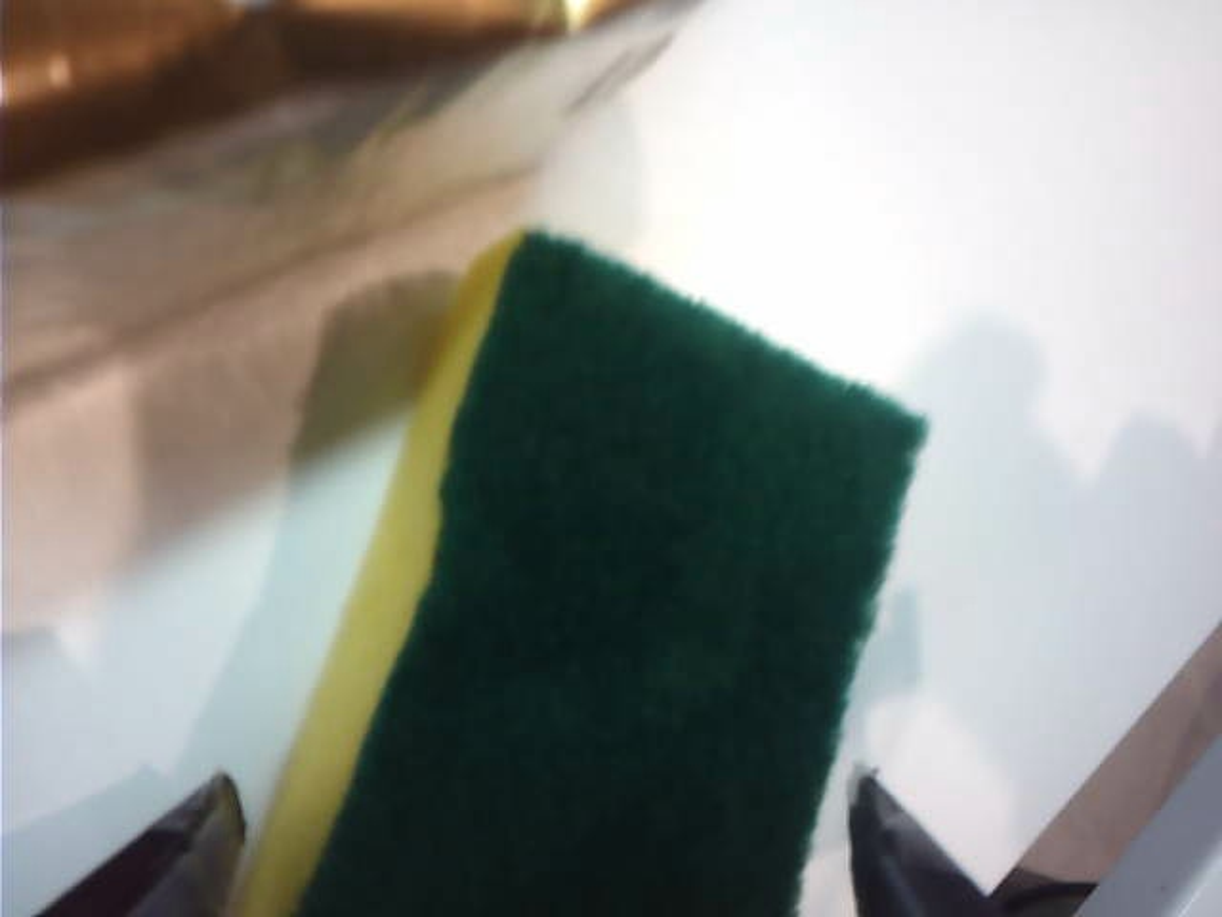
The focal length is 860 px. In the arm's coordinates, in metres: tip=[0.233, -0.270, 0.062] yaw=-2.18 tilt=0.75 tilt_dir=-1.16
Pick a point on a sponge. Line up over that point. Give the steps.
Sponge: at (600, 736)
Going straight down, the gripper lands at: (515, 787)
Error right in the image: about 0.011 m
Error up in the image: about 0.005 m
Image right, in the arm's axes = (cos(yaw), sin(yaw)) = (cos(-2.18), sin(-2.18)) = (-0.572, -0.820)
Image up, in the arm's axes = (-sin(yaw), cos(yaw)) = (0.820, -0.572)
Move = error right * image right + error up * image up = 0.011 * (-0.572, -0.820) + 0.005 * (0.820, -0.572) = (-0.002, -0.012) m
Target = tip + move = (0.233, -0.270) + (-0.002, -0.012) = (0.231, -0.282) m
Length of the move = sqrt((-0.002)^2 + (-0.012)^2) = 0.012 m
Lined up to begin with (within 0.02 m)? 0.012 < 0.02, so yes
